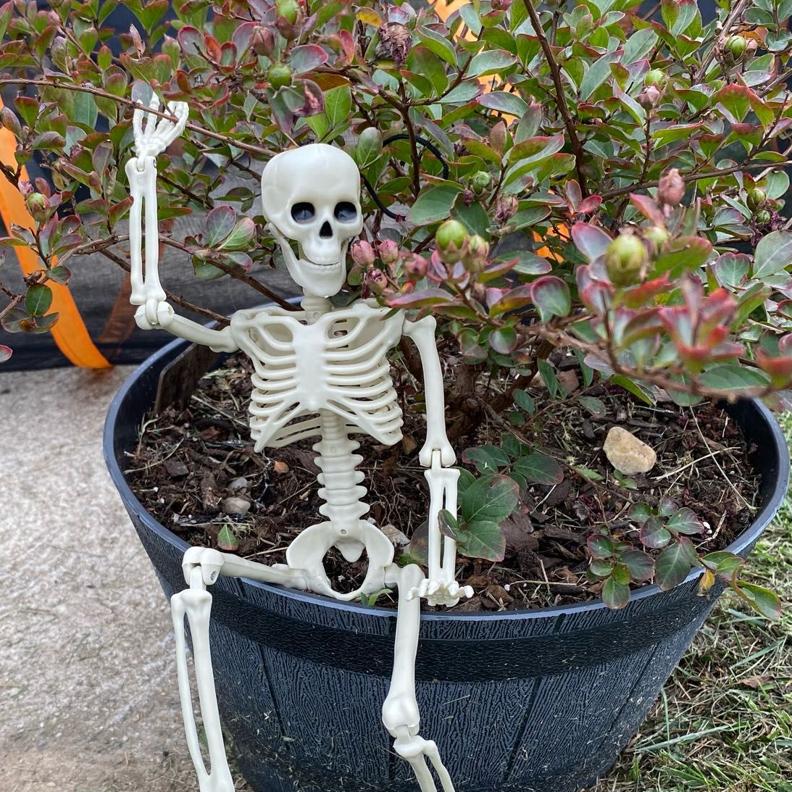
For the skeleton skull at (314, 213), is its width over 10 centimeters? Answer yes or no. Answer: No.
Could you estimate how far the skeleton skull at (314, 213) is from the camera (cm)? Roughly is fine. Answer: About 69 centimeters.
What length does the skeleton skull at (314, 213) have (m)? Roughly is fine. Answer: About 0.07 meters.
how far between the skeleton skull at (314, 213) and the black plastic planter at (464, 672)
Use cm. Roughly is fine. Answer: About 25 centimeters.
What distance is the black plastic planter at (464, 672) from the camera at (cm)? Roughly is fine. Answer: About 76 centimeters.
